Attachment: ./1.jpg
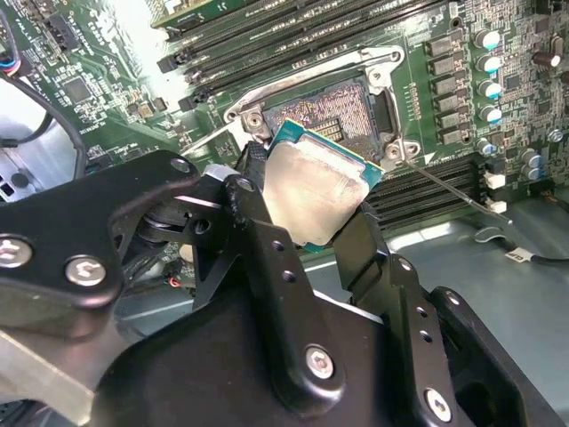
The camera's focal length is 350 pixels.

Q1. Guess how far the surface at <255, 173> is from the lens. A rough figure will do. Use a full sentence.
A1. Seen from the camera, the surface at <255, 173> lies at a depth of 5 inches.

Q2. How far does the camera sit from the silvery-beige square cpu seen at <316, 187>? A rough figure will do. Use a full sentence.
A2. The distance between the lens and the silvery-beige square cpu seen at <316, 187> is 6 inches.

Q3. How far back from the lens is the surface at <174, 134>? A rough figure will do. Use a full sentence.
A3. Measured from the camera, the surface at <174, 134> is 8 inches away.

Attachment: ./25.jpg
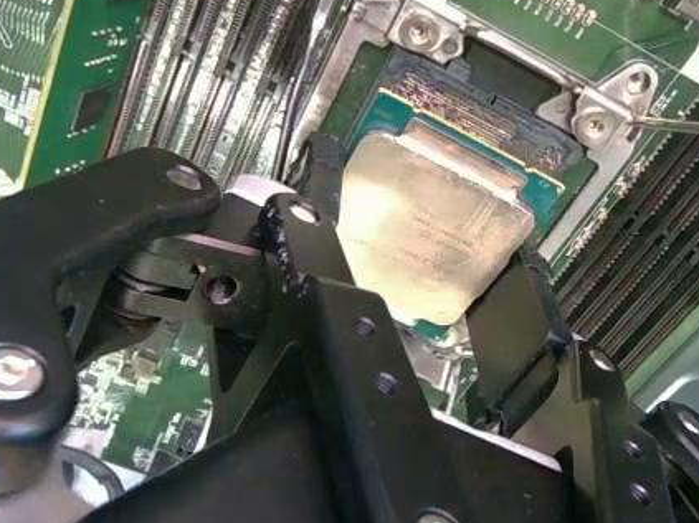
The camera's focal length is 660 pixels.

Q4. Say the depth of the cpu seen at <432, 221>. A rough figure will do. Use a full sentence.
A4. The cpu seen at <432, 221> has a depth from the camera of 6 inches.

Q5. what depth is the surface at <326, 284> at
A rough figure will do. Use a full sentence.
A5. In camera coordinates, the surface at <326, 284> has a depth of 4 inches.

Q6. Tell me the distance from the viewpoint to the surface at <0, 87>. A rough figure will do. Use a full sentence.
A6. The camera's distance to the surface at <0, 87> comes out to 6 inches.

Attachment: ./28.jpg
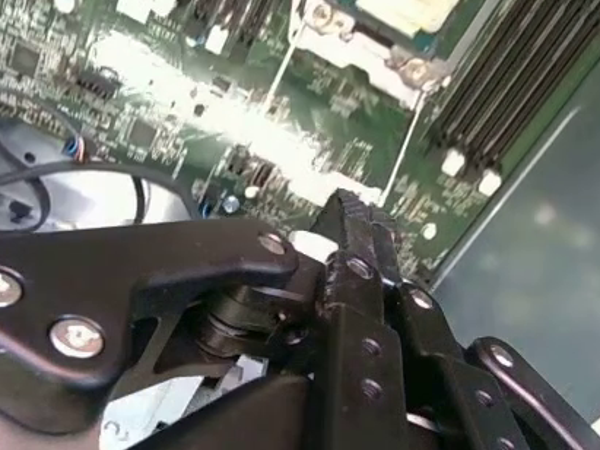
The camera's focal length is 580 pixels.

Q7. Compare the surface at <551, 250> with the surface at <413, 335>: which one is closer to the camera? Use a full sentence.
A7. For the surface at <551, 250> versus the surface at <413, 335>, closer to the camera is the surface at <413, 335>.

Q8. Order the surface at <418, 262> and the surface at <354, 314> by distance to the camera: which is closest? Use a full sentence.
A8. In the depth comparison of the surface at <418, 262> and the surface at <354, 314>, the closer one is the surface at <354, 314>.

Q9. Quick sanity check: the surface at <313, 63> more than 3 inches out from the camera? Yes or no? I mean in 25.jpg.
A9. yes

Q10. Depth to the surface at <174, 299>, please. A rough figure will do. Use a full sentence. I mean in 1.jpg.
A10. The z-distance from the camera to the surface at <174, 299> is 11 inches.

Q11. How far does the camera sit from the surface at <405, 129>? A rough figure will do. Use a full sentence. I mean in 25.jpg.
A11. Looking through the camera, the surface at <405, 129> is about 5 inches away.

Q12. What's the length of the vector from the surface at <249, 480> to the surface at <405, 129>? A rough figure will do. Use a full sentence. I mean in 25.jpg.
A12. Between the surface at <249, 480> and the surface at <405, 129>, the distance is 3 inches.

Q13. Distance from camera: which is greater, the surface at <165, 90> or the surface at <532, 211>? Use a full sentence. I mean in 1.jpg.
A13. When the surface at <165, 90> and the surface at <532, 211> are compared by camera distance, the farther is the surface at <532, 211>.

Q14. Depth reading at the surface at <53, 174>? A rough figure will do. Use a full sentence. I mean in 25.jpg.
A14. The camera is separated from the surface at <53, 174> by 6 inches.

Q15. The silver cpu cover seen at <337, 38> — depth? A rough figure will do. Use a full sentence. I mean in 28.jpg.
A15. The depth of the silver cpu cover seen at <337, 38> is 10 inches.

